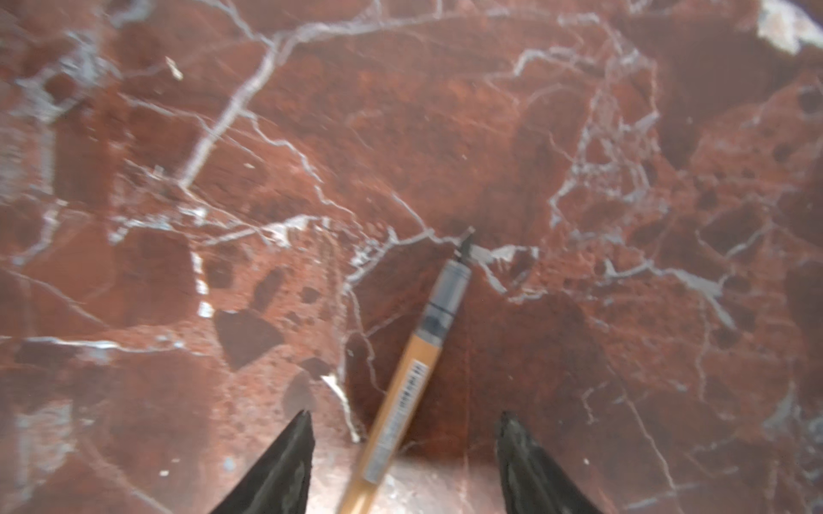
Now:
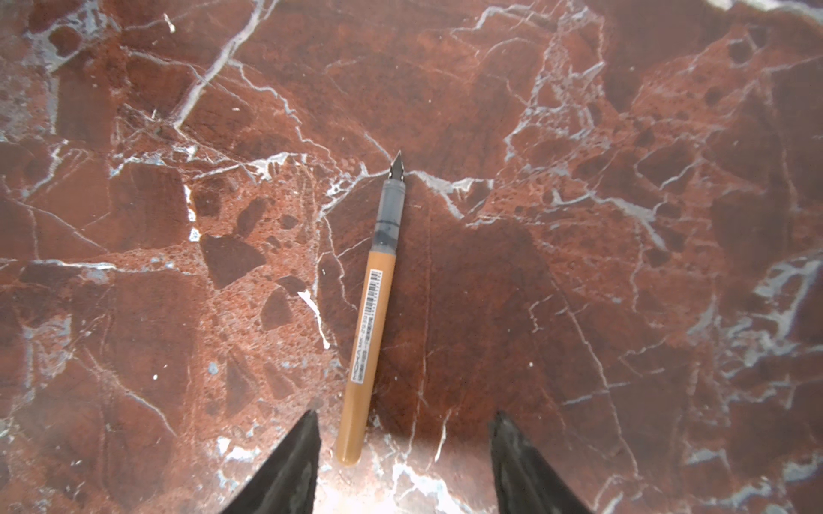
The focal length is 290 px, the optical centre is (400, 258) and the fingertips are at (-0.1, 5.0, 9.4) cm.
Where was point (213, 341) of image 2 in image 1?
[229, 432]
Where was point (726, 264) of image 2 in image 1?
[804, 345]
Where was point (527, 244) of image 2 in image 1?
[579, 322]
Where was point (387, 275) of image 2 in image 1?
[430, 368]
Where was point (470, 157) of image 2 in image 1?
[511, 222]
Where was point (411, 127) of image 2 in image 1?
[444, 187]
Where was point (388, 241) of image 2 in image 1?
[437, 330]
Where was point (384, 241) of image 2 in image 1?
[433, 330]
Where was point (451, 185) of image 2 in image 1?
[490, 254]
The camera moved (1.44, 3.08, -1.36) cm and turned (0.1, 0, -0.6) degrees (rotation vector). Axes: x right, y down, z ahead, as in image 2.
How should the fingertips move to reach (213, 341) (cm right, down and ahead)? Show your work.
Same point in image 1: (229, 432)
Lens distortion: small
Corrected for the turn = (229, 432) rotated by (-0.1, 0, 0.6) degrees = (227, 431)
Disparity in y = 431 - 341 = 90 px
Pixels from centre = 431 - 258 = 173 px
Depth = (focal length * move down - pixels from centre * move ahead) / disparity = (290 * 3.08 - 173 * (-1.36)) / 90 = (893.2 - (-235.28)) / 90 = 1128.48 / 90 = 12.5 cm
Right of the camera ≈ -8.0 cm
Down from the camera ≈ 3.4 cm
Offset = (right, down, depth) - fingertips = (-8.0, 3.4, 12.5) - (-0.1, 5.0, 9.4) = (-7.9, -1.6, 3.1) cm
Would the fingertips close on that exact spot? no
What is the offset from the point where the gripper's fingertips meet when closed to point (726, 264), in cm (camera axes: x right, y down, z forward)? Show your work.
Same point in image 1: (804, 345)
Lens distortion: small
Corrected for the turn = (804, 345) rotated by (-0.1, 0, 0.6) degrees = (803, 350)
Disparity in y = 350 - 264 = 86 px
Pixels from centre = 350 - 258 = 92 px
Depth = (focal length * move down - pixels from centre * move ahead) / disparity = (290 * 3.08 - 92 * (-1.36)) / 86 = (893.2 - (-125.12)) / 86 = 1018.32 / 86 = 11.8 cm
Right of the camera = (x - centre x) * depth / focal length = (726 - 400) * 11.8 / 290 = 13.3 cm
Down from the camera = (y - centre y) * depth / focal length = (264 - 258) * 11.8 / 290 = 0.2 cm
Offset = (right, down, depth) - fingertips = (13.3, 0.2, 11.8) - (-0.1, 5.0, 9.4) = (13.4, -4.8, 2.4) cm
Would the fingertips close on that exact spot? no
